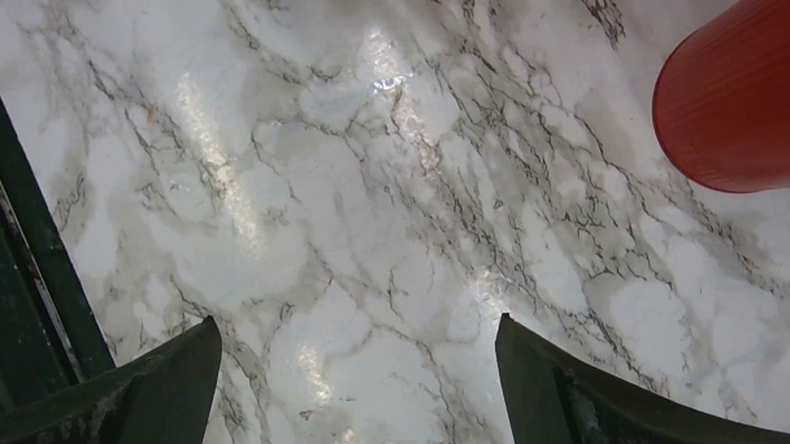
left or right for the red cup at pixel (721,88)
Reply in plain English.
From what I can see, right.
Given the gripper's current pointing direction, how far ahead of the fingertips is the red cup at pixel (721,88)? (Unit: centimetres) Reply in plain English.
14.1 centimetres along the approach axis.
